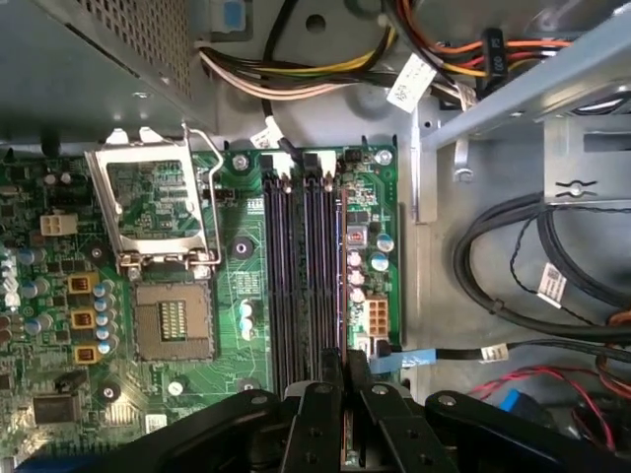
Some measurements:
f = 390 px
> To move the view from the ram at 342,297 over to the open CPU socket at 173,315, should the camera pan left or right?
left
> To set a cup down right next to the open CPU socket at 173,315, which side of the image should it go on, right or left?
left
